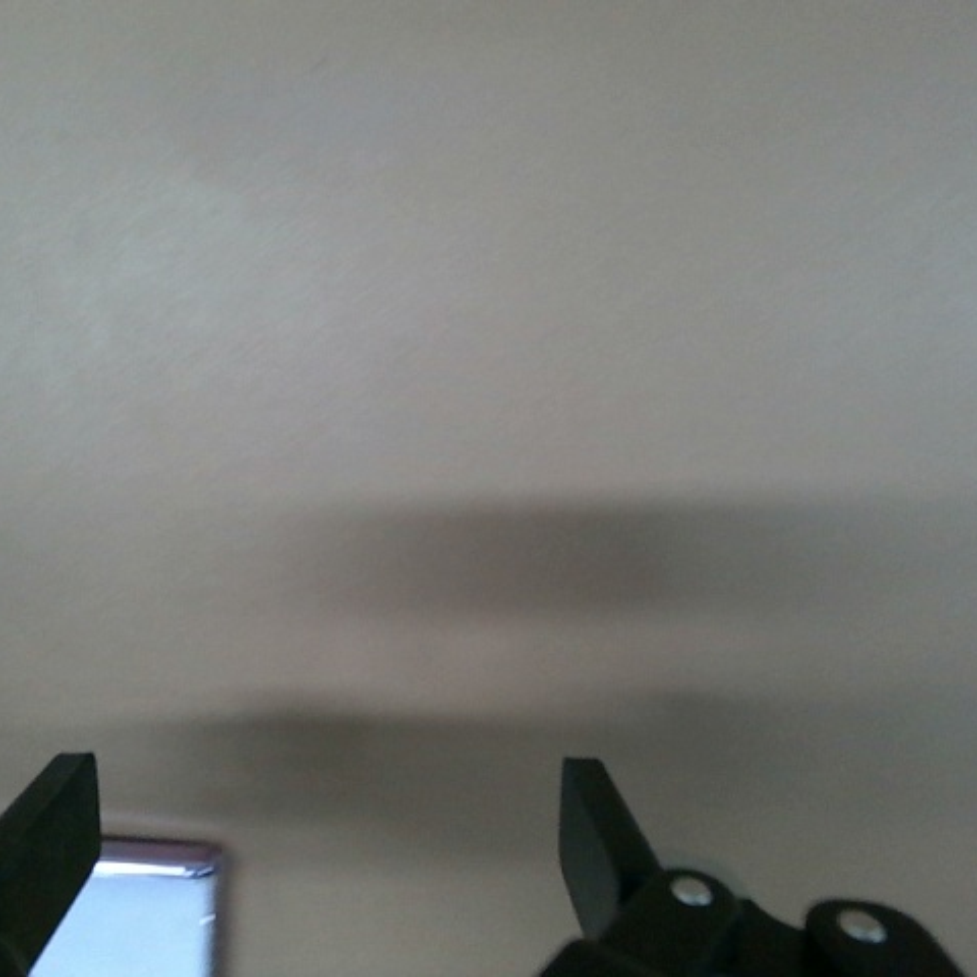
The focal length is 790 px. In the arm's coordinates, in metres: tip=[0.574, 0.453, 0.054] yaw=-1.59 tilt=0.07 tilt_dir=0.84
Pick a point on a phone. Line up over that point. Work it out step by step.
Phone: pixel (143, 916)
Where the gripper would land: (361, 686)
Offset right in the picture ~ -0.062 m
Offset up in the picture ~ -0.063 m
Picture right, in the arm's axes = (cos(yaw), sin(yaw)) = (cos(-1.59), sin(-1.59)) = (-0.019, -1.000)
Picture up, in the arm's axes = (-sin(yaw), cos(yaw)) = (1.000, -0.019)
Move = offset right * picture right + offset up * picture up = -0.062 * (-0.019, -1.000) + (-0.063) * (1.000, -0.019) = (-0.062, 0.063) m
Target = tip + move = (0.574, 0.453) + (-0.062, 0.063) = (0.512, 0.516) m
Distance to move = sqrt((-0.062)**2 + 0.063**2) = 0.088 m
Lined up before moving (within 0.02 m)? 0.088 >= 0.02, so no
